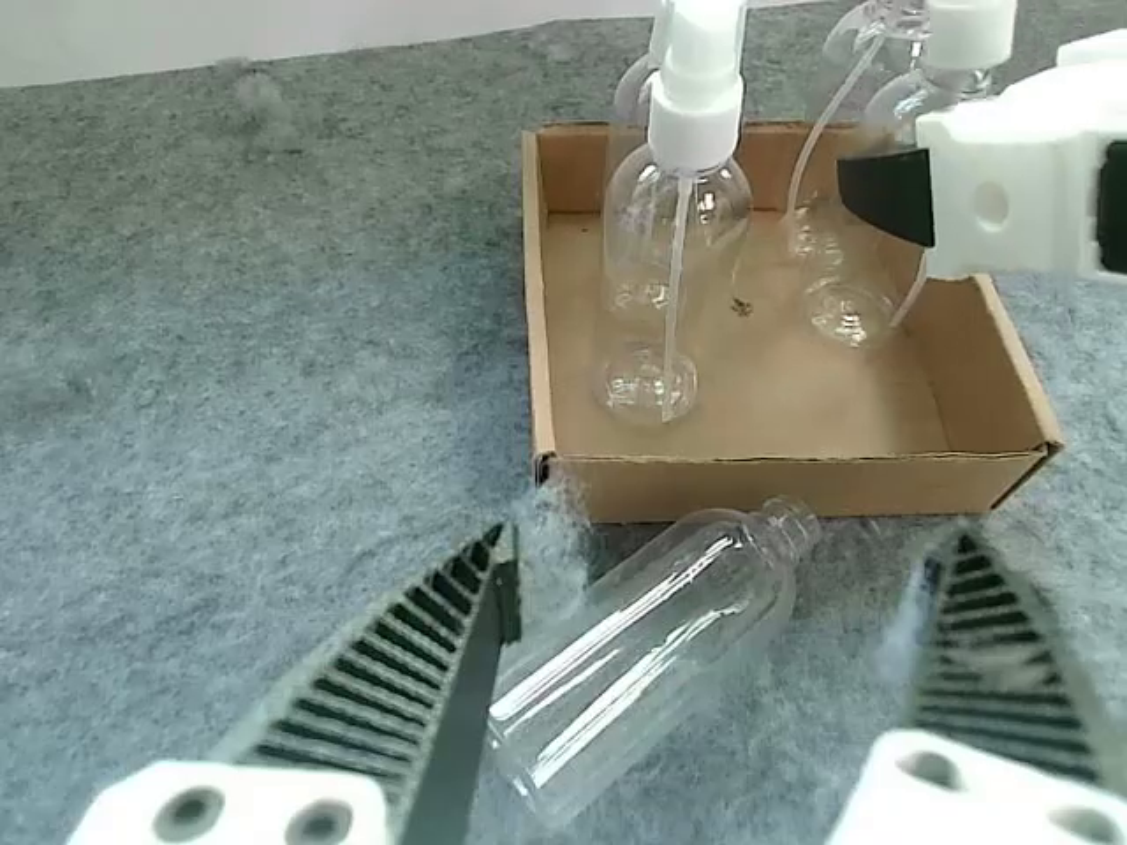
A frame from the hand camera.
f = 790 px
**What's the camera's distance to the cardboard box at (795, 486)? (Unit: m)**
0.242 m from the camera.

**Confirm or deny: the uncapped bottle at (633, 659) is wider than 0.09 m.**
no

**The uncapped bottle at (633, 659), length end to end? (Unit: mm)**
Estimated 126 mm.

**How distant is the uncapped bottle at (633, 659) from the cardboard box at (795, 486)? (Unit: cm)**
Looks like 7.1 cm.

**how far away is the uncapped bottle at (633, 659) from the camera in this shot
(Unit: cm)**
Approximately 23.3 cm.

